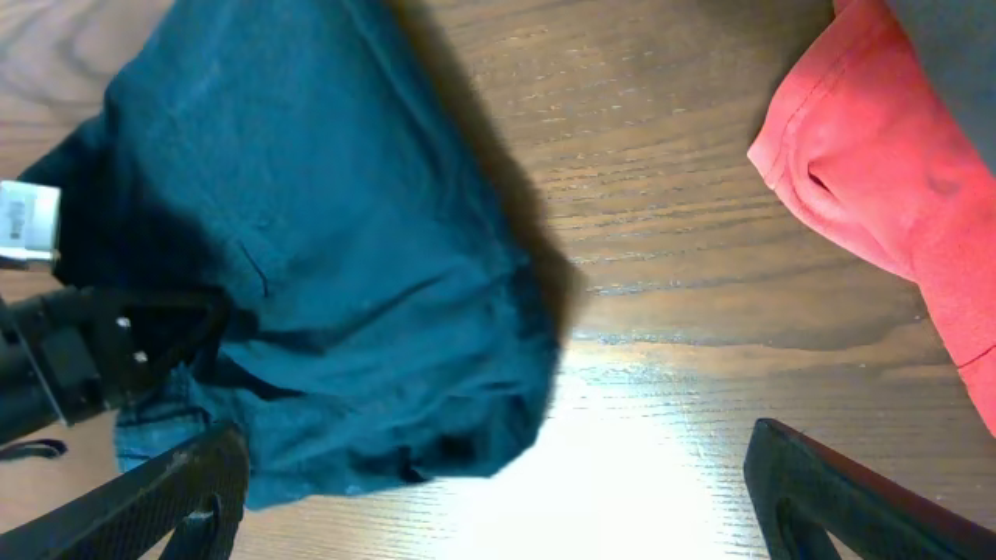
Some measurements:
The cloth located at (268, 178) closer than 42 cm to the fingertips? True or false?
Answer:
true
